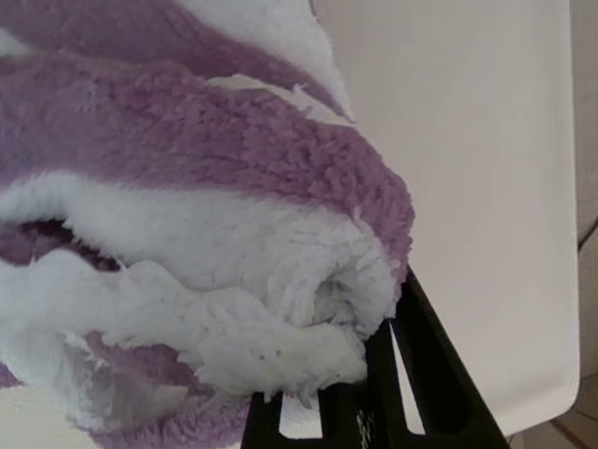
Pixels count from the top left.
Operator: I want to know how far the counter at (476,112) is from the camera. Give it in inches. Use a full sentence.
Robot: Relative to the camera, the counter at (476,112) sits at a depth of 7.6 inches.
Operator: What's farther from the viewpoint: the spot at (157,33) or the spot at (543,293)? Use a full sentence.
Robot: For the spot at (157,33) versus the spot at (543,293), the deeper object is the spot at (543,293).
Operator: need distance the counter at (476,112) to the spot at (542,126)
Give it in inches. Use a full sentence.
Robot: In the real scene, the counter at (476,112) and the spot at (542,126) are separated by 1.0 inches, point to point.
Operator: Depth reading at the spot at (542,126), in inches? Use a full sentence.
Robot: The spot at (542,126) appears at a camera distance of 7.9 inches.
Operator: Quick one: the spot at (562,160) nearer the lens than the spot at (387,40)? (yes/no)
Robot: no
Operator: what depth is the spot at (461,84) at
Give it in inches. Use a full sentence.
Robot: From where the picture was taken, the spot at (461,84) is about 7.4 inches away.
